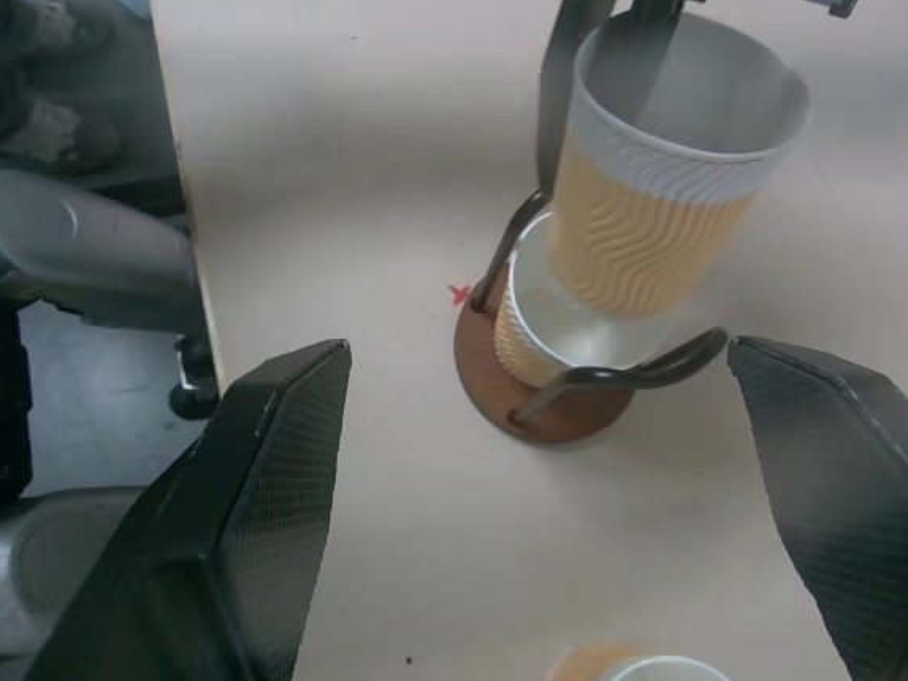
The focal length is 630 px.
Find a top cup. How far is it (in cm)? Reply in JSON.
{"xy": [653, 194], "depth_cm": 17.9}
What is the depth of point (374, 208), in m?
0.361
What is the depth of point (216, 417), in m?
0.071
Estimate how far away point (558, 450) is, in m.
0.334
